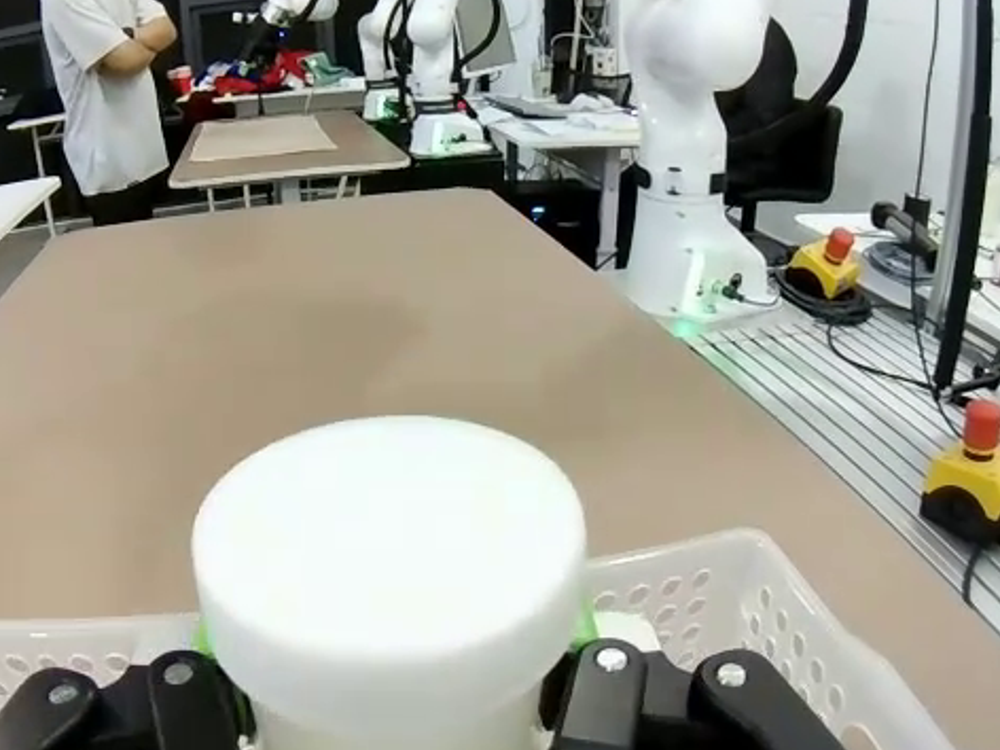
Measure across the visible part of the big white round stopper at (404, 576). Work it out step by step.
Actual size ≈ 5.2 cm
Edges: (195, 576), (581, 576)
Apparent size = 581 − 195 = 386 px
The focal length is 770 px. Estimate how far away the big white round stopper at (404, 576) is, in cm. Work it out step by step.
Distance = focal length × actual size / apparent size = 770 × 5.2 / 386 = 10.4 cm
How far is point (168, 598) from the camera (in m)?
0.329
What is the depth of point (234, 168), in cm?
188.1
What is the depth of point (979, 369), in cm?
68.0
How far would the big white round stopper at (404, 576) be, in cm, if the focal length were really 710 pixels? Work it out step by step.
Distance = focal length × actual size / apparent size = 710 × 5.2 / 386 = 9.6 cm
